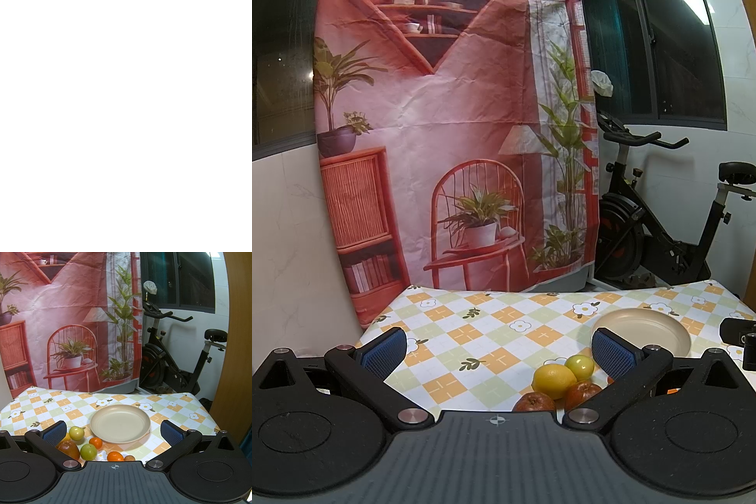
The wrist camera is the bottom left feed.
Let me know the depth of the empty beige plate near (x=120, y=423). (in meters) Answer: 0.473 meters.
closer to camera: the checked tablecloth near (x=46, y=407) or the spot at (x=19, y=373)? Answer: I'd say the checked tablecloth near (x=46, y=407).
In this picture, how far from the camera is the spot at (x=98, y=314), in meters? Answer: 1.052 meters or so.
Camera-to-spot at (x=152, y=400) range, in meters? Answer: 0.622 meters.
Based on this photo, what's the distance between the checked tablecloth near (x=46, y=407) and the empty beige plate near (x=120, y=423), in meters? Answer: Around 0.326 meters, point to point.
How far off is the spot at (x=152, y=400) from the spot at (x=19, y=373), in meters? Answer: Approximately 0.857 meters.
